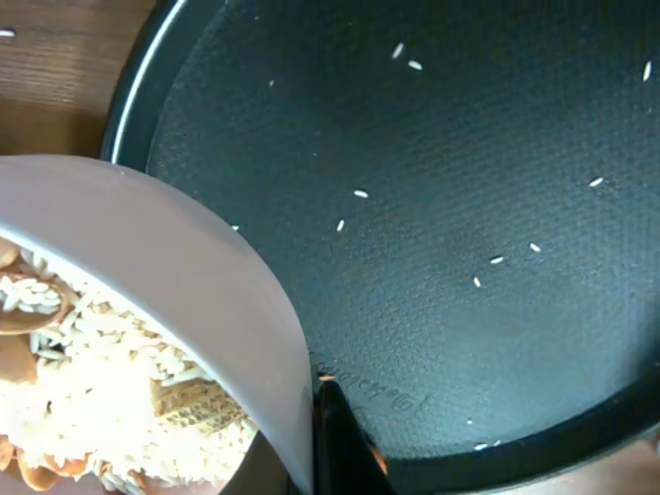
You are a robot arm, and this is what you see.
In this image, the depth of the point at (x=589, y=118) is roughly 21.1 cm.
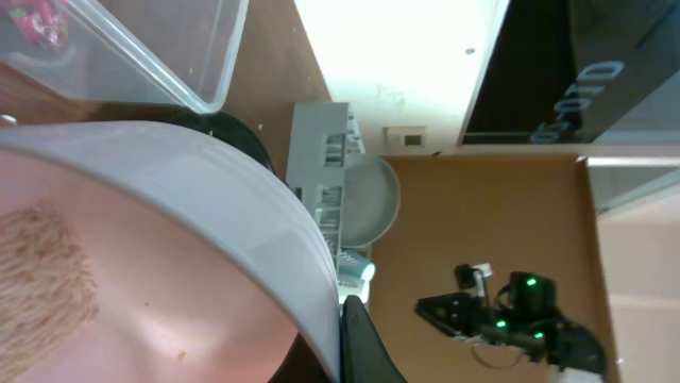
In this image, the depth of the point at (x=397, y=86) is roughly 85.1 cm.
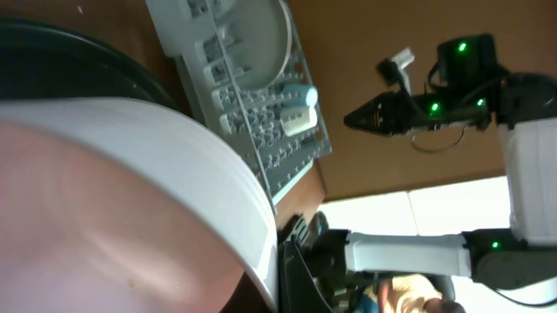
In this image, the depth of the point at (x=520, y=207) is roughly 40.6 cm.
